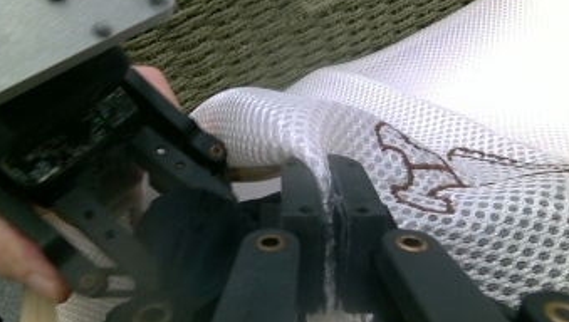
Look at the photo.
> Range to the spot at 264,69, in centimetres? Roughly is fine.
29 cm
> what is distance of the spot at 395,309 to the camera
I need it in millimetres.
65 mm
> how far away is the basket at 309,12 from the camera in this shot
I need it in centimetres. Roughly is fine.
28 cm
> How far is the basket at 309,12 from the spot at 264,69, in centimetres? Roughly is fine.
6 cm
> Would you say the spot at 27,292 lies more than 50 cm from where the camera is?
No
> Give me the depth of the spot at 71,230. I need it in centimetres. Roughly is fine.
13 cm
